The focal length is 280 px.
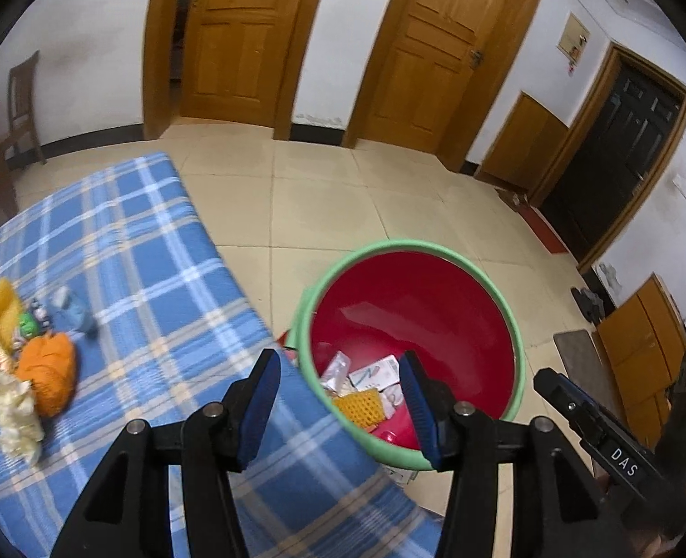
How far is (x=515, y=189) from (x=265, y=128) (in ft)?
7.246

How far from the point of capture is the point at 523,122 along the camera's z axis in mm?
1596

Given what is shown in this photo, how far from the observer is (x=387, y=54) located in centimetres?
131.5

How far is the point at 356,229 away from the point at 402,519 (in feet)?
3.676

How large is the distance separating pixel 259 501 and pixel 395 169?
71.61 inches

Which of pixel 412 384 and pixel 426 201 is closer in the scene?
pixel 412 384

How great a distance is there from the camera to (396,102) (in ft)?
5.528

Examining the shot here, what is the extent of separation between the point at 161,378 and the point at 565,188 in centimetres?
291.9

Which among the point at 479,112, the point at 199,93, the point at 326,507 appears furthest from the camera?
the point at 479,112

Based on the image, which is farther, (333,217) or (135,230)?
(333,217)

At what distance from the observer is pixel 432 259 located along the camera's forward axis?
0.325 metres

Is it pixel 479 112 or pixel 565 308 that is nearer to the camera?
pixel 565 308

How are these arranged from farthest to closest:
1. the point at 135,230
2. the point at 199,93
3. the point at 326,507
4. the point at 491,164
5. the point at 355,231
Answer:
the point at 491,164
the point at 199,93
the point at 355,231
the point at 135,230
the point at 326,507

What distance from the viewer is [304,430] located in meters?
0.149

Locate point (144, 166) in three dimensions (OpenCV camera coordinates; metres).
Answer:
(-0.259, -0.148, 0.275)

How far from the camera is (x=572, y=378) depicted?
935mm

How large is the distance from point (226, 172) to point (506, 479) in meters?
1.722

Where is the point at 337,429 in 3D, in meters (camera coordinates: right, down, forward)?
(-0.004, 0.092, 0.154)

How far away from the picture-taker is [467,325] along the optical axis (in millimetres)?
343

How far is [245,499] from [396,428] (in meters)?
0.348

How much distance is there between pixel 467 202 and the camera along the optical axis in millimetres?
1684

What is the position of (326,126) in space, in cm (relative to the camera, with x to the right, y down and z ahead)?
(-10.3, -96.2, 157.9)

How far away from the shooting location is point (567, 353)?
1034mm
